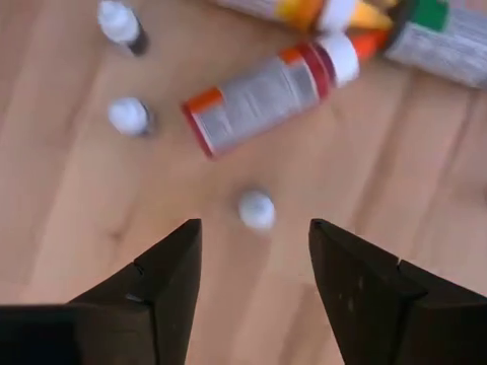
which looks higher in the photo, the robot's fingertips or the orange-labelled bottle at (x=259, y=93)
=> The orange-labelled bottle at (x=259, y=93).
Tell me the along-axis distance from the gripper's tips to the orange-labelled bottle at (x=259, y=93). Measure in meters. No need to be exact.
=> 0.07
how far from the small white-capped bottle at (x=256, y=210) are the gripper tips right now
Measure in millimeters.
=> 92
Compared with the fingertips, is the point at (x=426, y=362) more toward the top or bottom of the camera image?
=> Bottom.
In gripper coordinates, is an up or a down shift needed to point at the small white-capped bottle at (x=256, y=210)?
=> down
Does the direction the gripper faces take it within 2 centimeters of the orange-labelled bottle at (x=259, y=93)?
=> No.
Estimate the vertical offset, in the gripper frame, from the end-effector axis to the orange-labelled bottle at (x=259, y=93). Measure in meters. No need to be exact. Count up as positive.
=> 0.04
